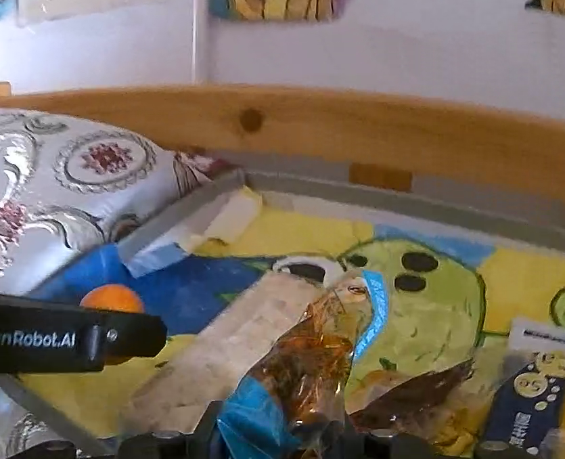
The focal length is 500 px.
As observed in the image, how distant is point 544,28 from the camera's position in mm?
341

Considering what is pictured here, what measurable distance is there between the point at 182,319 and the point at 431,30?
0.978 feet

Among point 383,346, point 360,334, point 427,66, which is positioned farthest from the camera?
point 427,66

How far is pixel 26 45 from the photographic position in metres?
0.575

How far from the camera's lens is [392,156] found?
35.9 cm

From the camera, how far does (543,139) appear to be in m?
0.306

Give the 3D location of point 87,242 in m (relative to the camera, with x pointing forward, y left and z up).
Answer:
(0.321, 0.130, -0.006)

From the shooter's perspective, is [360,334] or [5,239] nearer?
[360,334]

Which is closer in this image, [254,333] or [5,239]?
[254,333]

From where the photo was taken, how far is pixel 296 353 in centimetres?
14.2

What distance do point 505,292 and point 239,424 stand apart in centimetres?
22.0

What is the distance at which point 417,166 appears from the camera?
1.158 feet

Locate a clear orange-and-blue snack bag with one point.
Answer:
(296,380)

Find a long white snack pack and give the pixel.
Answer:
[221,354]

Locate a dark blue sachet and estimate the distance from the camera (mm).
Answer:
[532, 387], 203 mm

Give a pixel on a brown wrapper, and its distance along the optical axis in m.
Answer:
(417, 394), 0.197 m

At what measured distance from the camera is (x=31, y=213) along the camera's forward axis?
312 millimetres

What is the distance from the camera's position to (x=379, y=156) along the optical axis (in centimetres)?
36.3

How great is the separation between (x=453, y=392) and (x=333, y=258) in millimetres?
144

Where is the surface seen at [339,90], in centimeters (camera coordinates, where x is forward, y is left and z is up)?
(37.0, -4.2, 10.5)

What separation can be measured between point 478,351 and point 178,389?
152 mm
